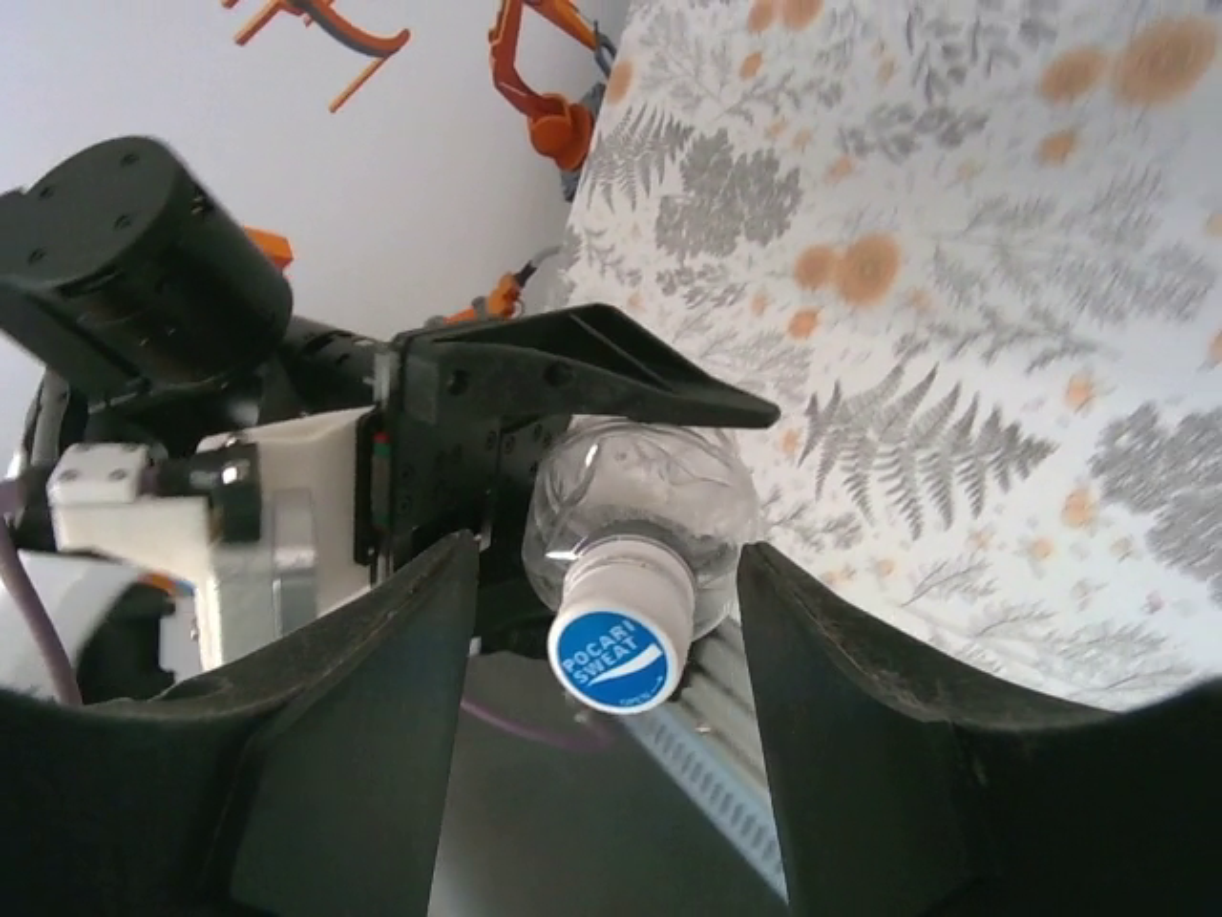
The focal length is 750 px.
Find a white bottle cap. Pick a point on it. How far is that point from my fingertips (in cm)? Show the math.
Where the fingertips would meet: at (605, 552), depth ≈ 14.9 cm
White bottle cap: at (621, 629), depth ≈ 15.5 cm
Forward = object depth − fingertip depth = 15.5 − 14.9 = 0.6 cm
Right of the fingertips ≈ 0.3 cm
Down from the fingertips ≈ 1.7 cm
Distance = √(forward² + right² + down²) = √(0.6² + 0.3² + 1.7²) = 1.8 cm
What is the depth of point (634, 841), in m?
0.591
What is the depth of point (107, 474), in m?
0.158
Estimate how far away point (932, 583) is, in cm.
42.4
